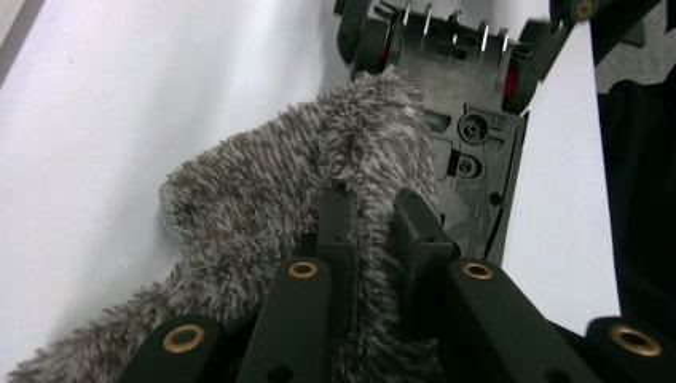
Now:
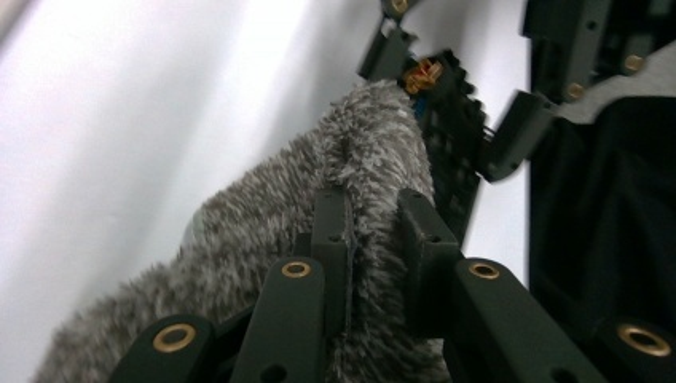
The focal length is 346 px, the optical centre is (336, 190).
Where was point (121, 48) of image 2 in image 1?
[122, 67]
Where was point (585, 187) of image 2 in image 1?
[672, 160]
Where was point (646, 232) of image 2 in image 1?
out of view
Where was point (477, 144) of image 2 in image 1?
moved
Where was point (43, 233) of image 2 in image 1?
[55, 281]
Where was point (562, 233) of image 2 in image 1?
[646, 218]
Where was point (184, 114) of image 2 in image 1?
[194, 131]
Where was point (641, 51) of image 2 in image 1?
moved
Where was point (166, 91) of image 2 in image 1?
[173, 108]
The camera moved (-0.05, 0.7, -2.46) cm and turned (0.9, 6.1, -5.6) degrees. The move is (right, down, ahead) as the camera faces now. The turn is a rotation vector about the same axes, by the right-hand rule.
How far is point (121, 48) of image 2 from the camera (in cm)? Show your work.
Same point in image 1: (122, 67)
Lens distortion: small
Corrected for the turn = (122, 67) rotated by (-0.9, -6.1, 5.6) degrees = (83, 41)
Disparity in x = 83 - 121 = -38 px
Pixels from centre = 83 - 336 = -253 px
Depth = (focal length * move right - pixels from centre * move ahead) / disparity = (346 * (-0.05) - (-253) * (-2.46)) / (-38) = (-17.3 - 622.38) / (-38) = -639.68 / (-38) = 16.8 cm
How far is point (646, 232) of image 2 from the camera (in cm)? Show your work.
Same point in image 1: out of view, so can't triangulate
Estimated depth ≈ 25.9 cm
